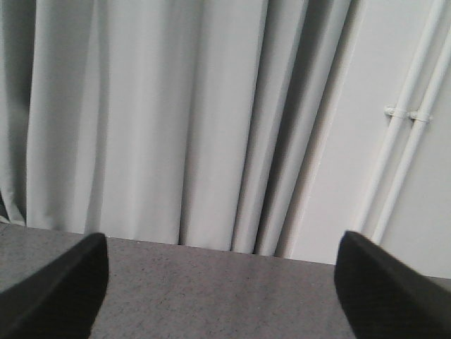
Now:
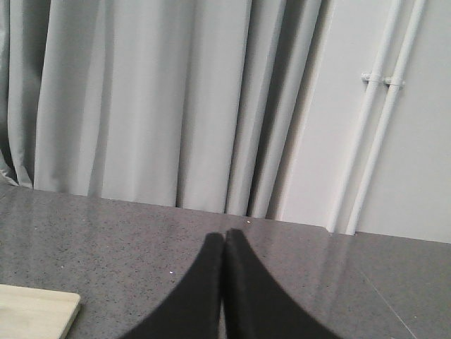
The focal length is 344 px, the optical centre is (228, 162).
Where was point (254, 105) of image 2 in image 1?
[266, 141]
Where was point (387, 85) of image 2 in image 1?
[413, 119]
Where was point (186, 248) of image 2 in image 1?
[190, 306]
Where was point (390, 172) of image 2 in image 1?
[410, 210]
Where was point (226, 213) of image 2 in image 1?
[233, 250]
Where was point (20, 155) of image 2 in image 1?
[10, 193]
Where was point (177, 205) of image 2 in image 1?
[180, 242]
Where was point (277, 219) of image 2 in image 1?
[287, 256]
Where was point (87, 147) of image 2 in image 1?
[83, 182]
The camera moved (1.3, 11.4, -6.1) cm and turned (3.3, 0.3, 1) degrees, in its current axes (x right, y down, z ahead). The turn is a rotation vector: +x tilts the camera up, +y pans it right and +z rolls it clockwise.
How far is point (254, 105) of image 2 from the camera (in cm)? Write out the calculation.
In image 1: (266, 141)
Lens distortion: small
Without the rotation = (266, 141) rotated by (-3.3, -0.3, -1) degrees = (264, 160)
Disparity in y = 160 - 105 = 55 px
Pixels from centre = 160 - 162 = -2 px
Depth = (focal length × move down - pixels from centre × move ahead) / disparity = (344 × 11.4 - (-2) × (-6.1)) / 55 = (3921.6 - 12.2) / 55 = 3909.4 / 55 = 71.1 cm
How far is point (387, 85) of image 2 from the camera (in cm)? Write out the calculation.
In image 1: (413, 119)
Lens distortion: small
Without the rotation = (413, 119) rotated by (-3.3, -0.3, -1) degrees = (409, 136)
Disparity in y = 136 - 85 = 51 px
Pixels from centre = 136 - 162 = -26 px
Depth = (focal length × move down - pixels from centre × move ahead) / disparity = (344 × 11.4 - (-26) × (-6.1)) / 51 = (3921.6 - 158.6) / 51 = 3763 / 51 = 73.8 cm
